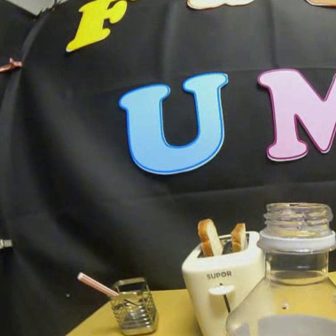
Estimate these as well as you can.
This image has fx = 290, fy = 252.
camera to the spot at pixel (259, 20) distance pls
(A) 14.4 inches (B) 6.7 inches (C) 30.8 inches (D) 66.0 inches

C

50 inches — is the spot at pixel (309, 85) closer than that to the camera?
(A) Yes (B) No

A

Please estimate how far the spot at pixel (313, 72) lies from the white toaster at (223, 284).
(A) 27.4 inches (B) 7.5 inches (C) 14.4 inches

A

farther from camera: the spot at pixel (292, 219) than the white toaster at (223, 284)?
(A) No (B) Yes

A

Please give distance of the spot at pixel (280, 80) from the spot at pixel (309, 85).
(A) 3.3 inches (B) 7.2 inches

A

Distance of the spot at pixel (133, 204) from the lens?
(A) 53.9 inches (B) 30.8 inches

B

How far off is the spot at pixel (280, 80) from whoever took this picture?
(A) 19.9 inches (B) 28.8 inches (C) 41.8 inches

B

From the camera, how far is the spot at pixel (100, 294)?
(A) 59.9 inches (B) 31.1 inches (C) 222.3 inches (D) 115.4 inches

B

